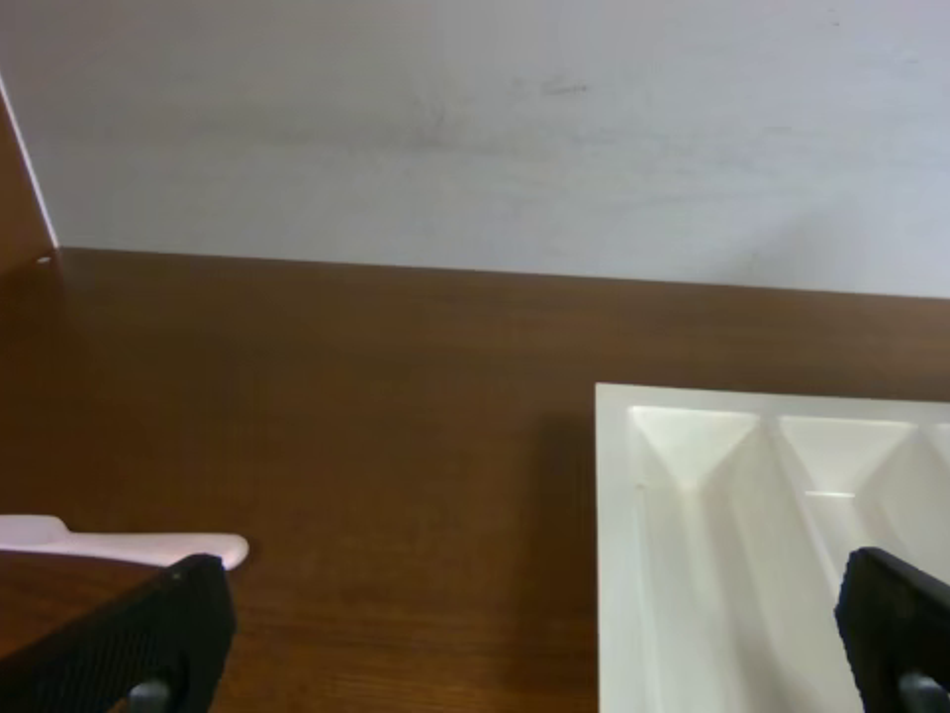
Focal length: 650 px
With respect to the gripper tips, the lateral displacement of the white plastic utensil at pixel 16,533 is 10.4 inches left.
The remaining forward travel before the fingers are even with the white plastic utensil at pixel 16,533 is 7.0 inches.
